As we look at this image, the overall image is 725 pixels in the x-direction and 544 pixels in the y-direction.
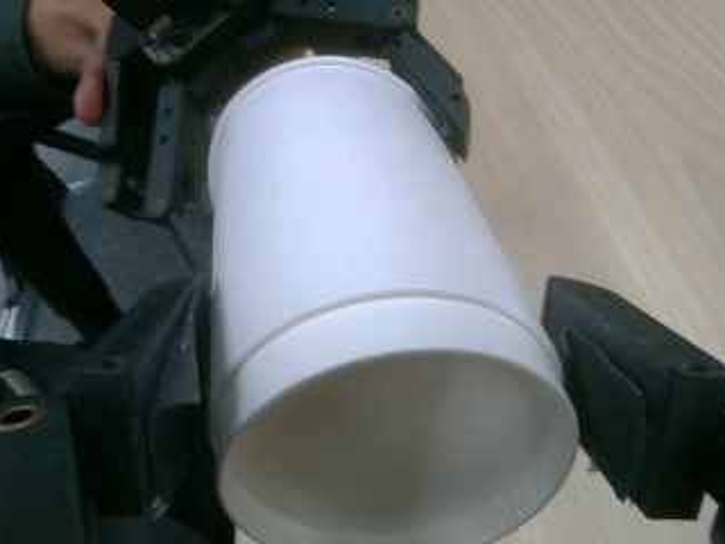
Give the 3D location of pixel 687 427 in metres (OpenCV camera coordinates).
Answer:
(0.043, 0.021, 0.069)

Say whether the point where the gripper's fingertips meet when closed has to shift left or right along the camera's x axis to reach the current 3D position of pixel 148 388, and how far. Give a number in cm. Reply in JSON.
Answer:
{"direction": "left", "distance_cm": 3.0}

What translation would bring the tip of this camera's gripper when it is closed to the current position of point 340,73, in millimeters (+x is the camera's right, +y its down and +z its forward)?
(-7, -62, 26)

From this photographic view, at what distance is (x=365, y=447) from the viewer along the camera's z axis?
82mm

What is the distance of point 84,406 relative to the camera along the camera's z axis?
62 mm

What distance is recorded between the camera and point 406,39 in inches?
6.45

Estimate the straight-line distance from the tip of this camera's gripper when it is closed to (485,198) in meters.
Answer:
0.178

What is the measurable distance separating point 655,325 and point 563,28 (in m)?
0.325

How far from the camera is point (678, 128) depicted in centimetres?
27.4

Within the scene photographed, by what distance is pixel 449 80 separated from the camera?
157 mm

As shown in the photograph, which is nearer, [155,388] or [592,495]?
[155,388]

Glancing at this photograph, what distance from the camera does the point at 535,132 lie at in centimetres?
29.1

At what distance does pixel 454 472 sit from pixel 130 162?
148 millimetres

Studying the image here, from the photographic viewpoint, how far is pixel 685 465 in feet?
0.233

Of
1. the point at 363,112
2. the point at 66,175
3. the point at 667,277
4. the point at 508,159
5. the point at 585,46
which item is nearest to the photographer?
the point at 363,112

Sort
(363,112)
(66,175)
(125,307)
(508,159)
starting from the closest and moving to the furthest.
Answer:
(363,112), (508,159), (125,307), (66,175)

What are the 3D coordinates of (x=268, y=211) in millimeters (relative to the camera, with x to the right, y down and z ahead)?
(-18, -11, 93)

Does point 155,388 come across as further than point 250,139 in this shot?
No

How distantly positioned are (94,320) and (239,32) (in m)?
0.443

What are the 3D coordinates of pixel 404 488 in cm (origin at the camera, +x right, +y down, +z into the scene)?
(0.7, 3.9, 8.9)

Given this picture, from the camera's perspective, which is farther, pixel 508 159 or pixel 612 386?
pixel 508 159

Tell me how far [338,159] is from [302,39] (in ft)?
0.335

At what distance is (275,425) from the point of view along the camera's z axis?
0.242 ft

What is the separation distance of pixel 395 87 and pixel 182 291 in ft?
0.321

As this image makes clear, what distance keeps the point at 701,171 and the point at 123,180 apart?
0.267 m

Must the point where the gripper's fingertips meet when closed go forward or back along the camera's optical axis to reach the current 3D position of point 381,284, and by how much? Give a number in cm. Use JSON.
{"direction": "back", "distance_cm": 3.7}

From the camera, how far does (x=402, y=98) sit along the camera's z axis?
0.145 m
